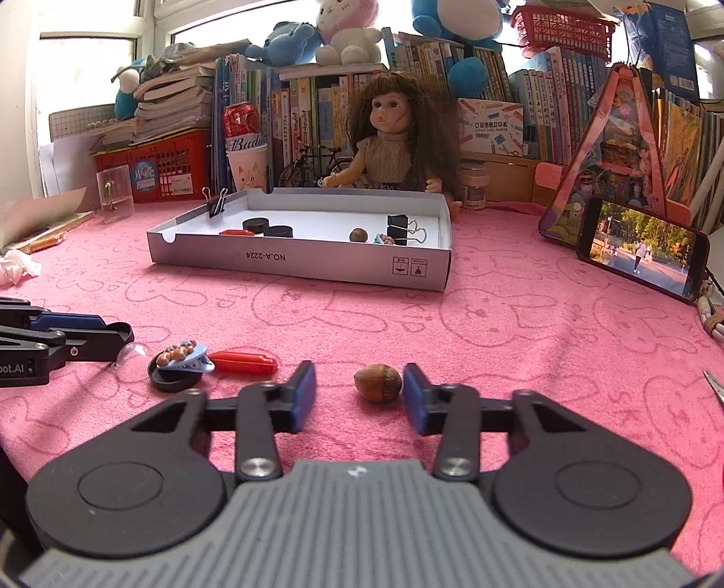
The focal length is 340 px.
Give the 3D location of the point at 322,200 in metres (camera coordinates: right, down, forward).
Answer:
(-0.057, -0.136, 0.481)

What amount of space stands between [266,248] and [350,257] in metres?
0.07

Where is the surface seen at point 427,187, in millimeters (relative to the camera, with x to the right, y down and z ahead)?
(90, -145, 444)

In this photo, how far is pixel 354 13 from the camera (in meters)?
0.52

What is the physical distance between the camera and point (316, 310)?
243 millimetres

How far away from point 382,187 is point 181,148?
1.445ft

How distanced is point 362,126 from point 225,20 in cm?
64.4

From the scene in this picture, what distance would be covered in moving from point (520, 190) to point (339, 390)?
0.51m

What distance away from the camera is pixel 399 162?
0.49 metres

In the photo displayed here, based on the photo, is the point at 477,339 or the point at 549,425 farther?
the point at 477,339

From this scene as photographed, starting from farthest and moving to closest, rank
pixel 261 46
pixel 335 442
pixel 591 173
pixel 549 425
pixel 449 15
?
pixel 261 46 → pixel 449 15 → pixel 591 173 → pixel 335 442 → pixel 549 425

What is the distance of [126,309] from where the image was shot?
236 mm

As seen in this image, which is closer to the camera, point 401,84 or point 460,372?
point 460,372

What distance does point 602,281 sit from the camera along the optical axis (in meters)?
0.29

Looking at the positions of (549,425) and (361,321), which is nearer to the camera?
(549,425)

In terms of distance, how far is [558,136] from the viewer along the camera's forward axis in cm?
49.1

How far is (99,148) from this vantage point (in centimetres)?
63.3

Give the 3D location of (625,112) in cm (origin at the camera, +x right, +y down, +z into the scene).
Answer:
(30.8, -20.9, 26.5)

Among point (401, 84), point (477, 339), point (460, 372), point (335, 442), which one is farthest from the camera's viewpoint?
point (401, 84)

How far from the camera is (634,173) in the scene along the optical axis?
0.29m

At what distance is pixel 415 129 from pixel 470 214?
0.15 meters

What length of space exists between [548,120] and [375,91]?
1.029ft

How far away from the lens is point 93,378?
16.1cm
